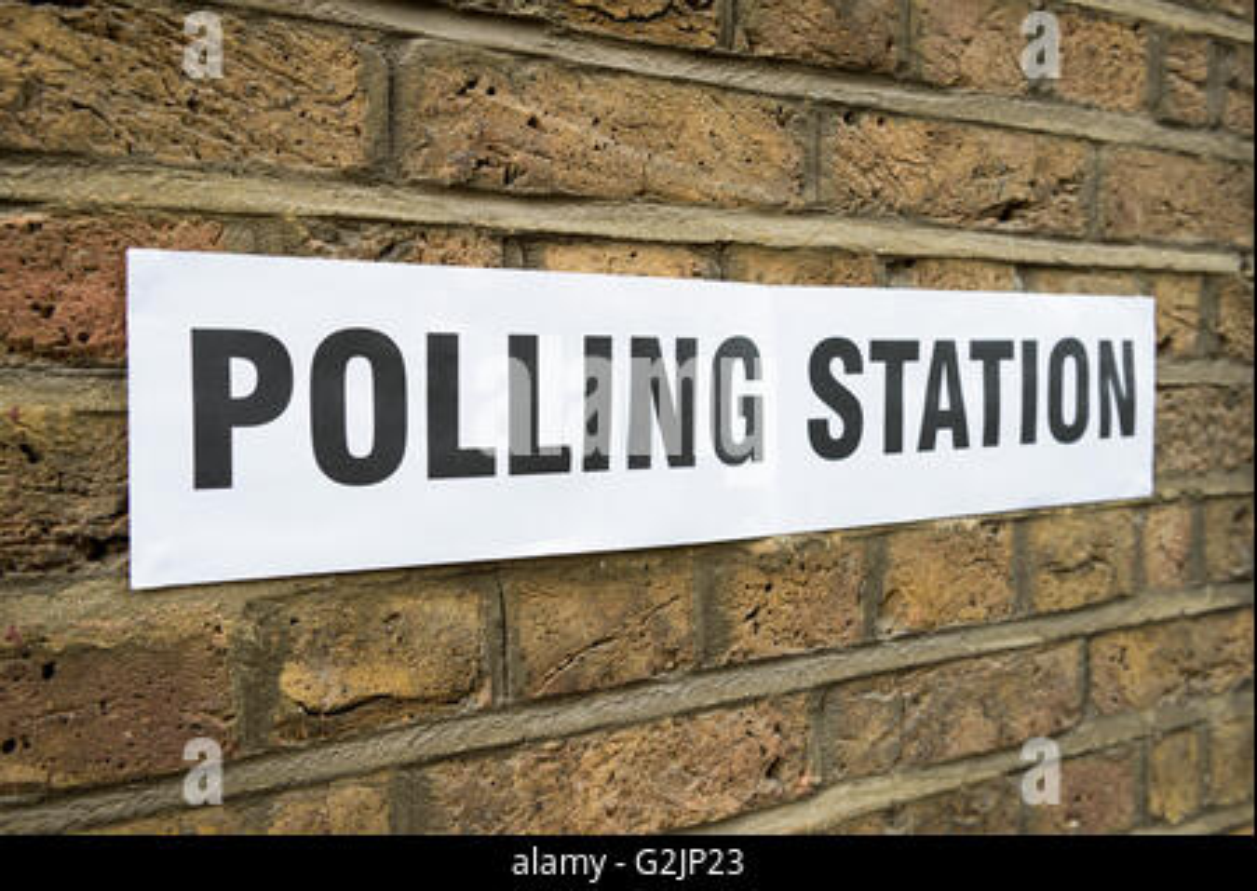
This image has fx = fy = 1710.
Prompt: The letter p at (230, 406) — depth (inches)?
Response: About 26.0 in.

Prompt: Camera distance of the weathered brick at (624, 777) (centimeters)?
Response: About 75.6 cm.

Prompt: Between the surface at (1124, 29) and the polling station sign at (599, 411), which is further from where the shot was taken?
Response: The surface at (1124, 29).

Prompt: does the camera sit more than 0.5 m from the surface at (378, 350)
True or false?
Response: True.

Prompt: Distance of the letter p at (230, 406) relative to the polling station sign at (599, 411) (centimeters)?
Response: About 15.7 cm.

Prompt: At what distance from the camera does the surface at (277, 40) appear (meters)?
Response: About 0.675 m.

